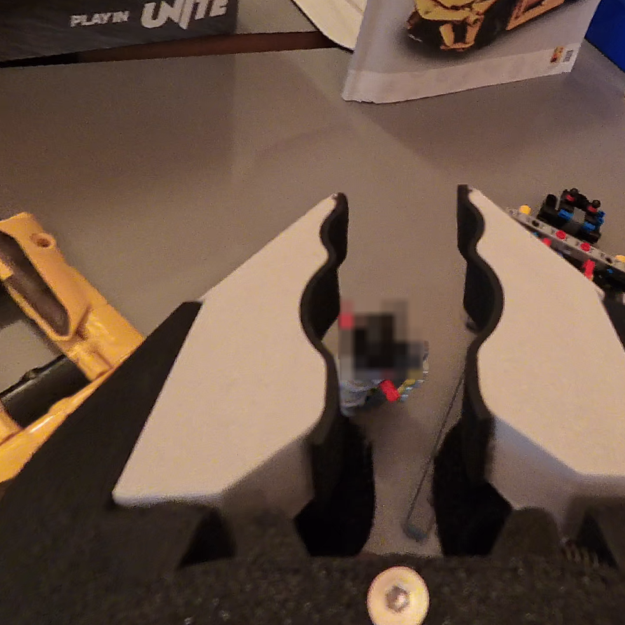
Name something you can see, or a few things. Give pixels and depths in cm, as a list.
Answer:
- grey table [130, 150]: 27.7 cm

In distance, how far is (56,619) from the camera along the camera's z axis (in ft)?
0.204

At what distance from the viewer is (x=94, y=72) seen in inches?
11.80

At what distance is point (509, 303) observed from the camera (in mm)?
89

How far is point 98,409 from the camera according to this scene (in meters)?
0.083

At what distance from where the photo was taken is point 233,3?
32.2 centimetres

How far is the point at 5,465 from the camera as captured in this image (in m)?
0.192

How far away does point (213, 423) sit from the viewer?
3.07 inches

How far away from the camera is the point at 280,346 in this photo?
0.088 meters
